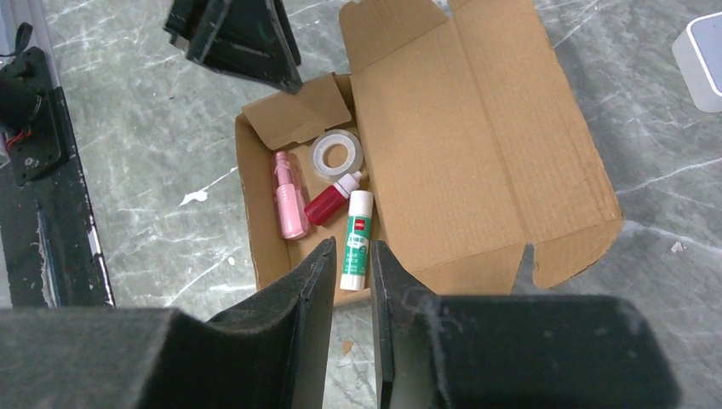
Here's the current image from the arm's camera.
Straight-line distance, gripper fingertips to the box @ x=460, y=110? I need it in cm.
14.5 cm
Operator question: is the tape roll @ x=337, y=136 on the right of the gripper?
no
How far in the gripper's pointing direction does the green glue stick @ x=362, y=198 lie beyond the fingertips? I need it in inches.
4.7 in
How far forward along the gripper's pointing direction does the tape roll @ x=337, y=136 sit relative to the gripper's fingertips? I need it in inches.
7.4 in
